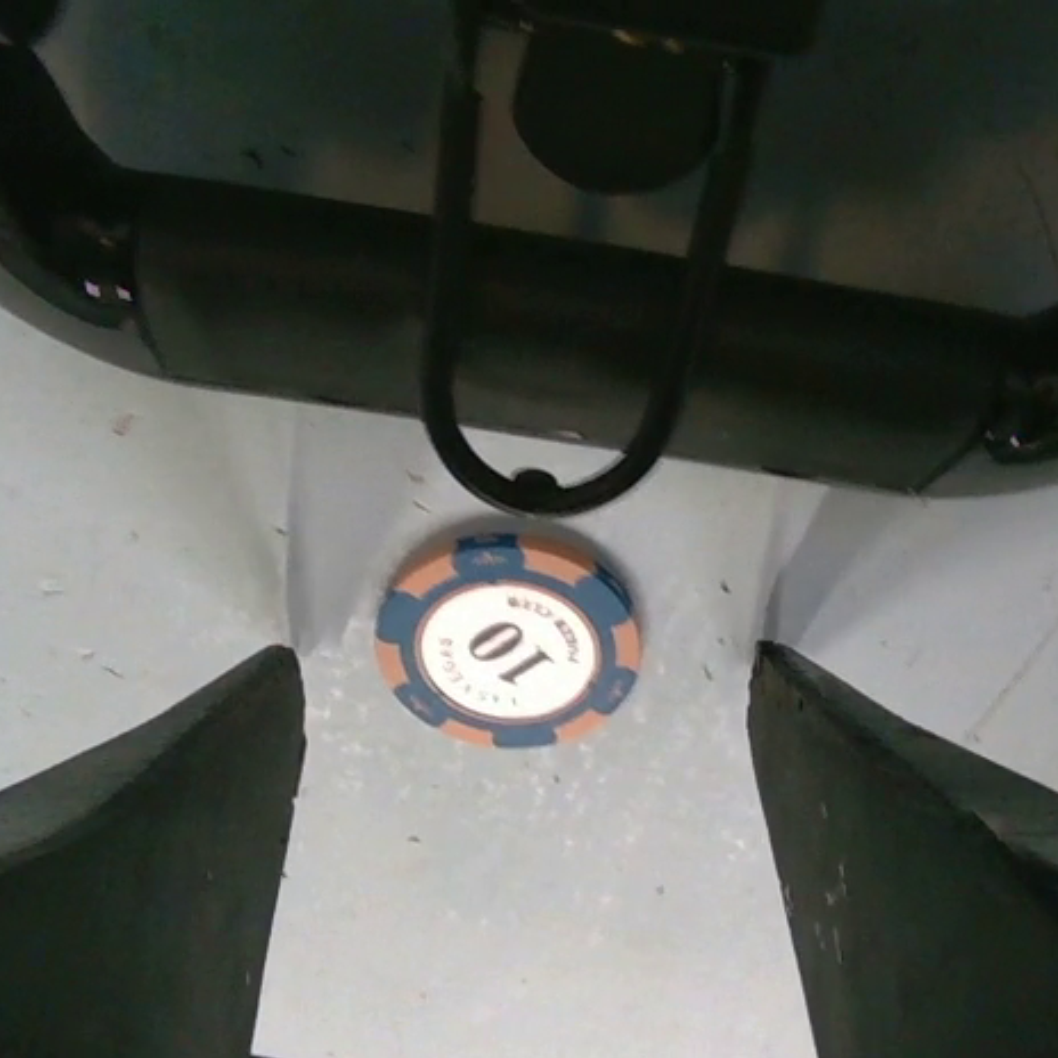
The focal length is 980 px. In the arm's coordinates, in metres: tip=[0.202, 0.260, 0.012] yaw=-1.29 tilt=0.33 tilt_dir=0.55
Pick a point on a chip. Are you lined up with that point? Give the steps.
Chip: at (509, 632)
Going straight down, the gripper lands at: (525, 660)
Offset right in the image: about -0.003 m
Offset up in the image: about 0.005 m
Image right, in the arm's axes = (cos(yaw), sin(yaw)) = (cos(-1.29), sin(-1.29)) = (0.277, -0.961)
Image up, in the arm's axes = (-sin(yaw), cos(yaw)) = (0.961, 0.277)
Move = offset right * image right + offset up * image up = -0.003 * (0.277, -0.961) + 0.005 * (0.961, 0.277) = (0.004, 0.004) m
Goal = tip + move = (0.202, 0.260) + (0.004, 0.004) = (0.206, 0.264) m
Distance to move = sqrt(0.004^2 + 0.004^2) = 0.006 m
Lined up (within 0.02 m)? 0.006 < 0.02, so yes
